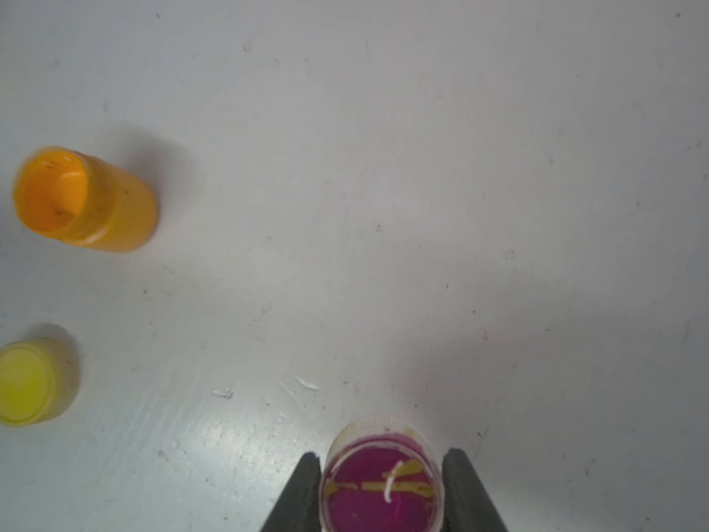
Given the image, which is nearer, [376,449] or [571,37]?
[376,449]

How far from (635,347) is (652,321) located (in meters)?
0.01

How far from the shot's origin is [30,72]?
0.562 feet

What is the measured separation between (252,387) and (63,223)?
0.305ft

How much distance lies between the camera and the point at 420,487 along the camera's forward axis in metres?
0.09

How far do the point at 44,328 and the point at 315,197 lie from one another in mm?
134

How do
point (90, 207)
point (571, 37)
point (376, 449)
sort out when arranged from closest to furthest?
point (376, 449), point (90, 207), point (571, 37)

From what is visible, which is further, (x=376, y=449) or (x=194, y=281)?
(x=194, y=281)

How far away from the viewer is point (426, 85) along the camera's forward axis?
0.15 m

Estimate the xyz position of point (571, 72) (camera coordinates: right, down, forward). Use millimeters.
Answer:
(95, -79, 149)

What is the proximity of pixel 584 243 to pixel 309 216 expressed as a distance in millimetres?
116

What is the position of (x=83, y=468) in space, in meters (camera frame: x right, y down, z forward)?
(-0.117, 0.082, 0.148)

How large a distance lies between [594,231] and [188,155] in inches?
7.09

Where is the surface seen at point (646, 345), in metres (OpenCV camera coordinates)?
(0.118, 0.030, 0.132)

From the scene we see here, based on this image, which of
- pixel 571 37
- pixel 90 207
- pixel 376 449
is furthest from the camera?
pixel 571 37

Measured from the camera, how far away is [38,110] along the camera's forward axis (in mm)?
169

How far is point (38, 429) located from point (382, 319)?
0.16m

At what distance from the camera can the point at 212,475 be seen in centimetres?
14.2

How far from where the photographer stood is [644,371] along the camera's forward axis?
13.1cm

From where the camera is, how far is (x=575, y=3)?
153 millimetres

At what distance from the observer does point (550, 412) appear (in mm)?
133

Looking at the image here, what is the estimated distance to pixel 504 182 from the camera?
0.476 ft

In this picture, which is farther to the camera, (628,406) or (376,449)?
(628,406)
